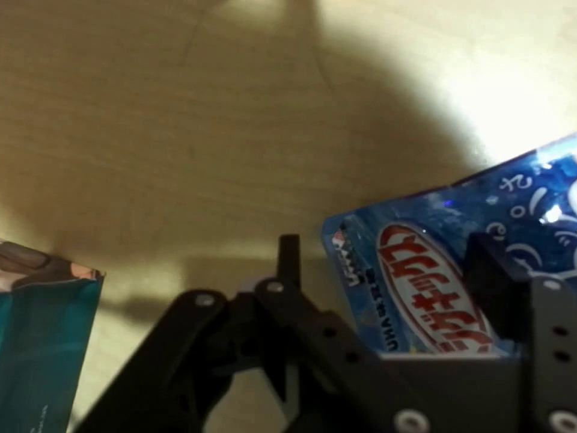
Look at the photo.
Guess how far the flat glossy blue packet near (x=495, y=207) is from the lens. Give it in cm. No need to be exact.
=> 18 centimeters.
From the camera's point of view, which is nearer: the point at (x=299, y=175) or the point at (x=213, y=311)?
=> The point at (x=213, y=311).
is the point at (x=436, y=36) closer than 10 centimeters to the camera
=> No.
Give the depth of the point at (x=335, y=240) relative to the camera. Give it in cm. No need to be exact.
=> 19 centimeters.
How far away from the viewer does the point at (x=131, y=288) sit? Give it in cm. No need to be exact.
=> 22 centimeters.
